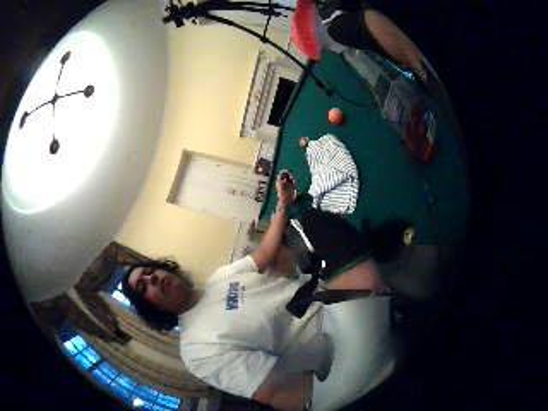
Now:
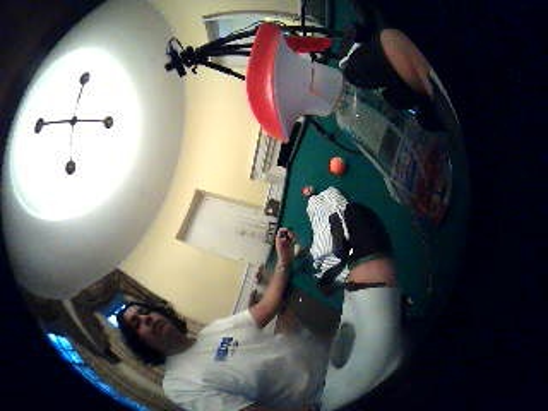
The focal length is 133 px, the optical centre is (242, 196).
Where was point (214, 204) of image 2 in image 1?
[203, 164]
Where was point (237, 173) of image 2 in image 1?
[225, 131]
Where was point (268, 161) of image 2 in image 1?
[258, 119]
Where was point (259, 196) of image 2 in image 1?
[249, 154]
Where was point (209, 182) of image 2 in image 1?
[196, 141]
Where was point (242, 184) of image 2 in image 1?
[231, 142]
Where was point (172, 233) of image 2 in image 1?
[162, 197]
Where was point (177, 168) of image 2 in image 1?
[162, 130]
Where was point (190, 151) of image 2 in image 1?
[176, 110]
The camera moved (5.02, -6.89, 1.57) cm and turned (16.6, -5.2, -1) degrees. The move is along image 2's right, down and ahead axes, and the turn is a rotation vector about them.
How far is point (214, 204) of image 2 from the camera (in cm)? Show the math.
Same point in image 1: (203, 164)
Lens distortion: small
With the camera's turn undone = (203, 164) rotated by (-16.6, 5.2, 1) degrees = (217, 203)
Shift in x = 217 - 214 = 3 px, too small to triangulate
Depth ~ 357.9 cm
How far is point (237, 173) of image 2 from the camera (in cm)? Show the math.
Same point in image 1: (225, 131)
Lens distortion: small
With the camera's turn undone = (225, 131) rotated by (-16.6, 5.2, 1) degrees = (239, 174)
Shift in x = 239 - 237 = 2 px, too small to triangulate
Depth ~ 342.4 cm
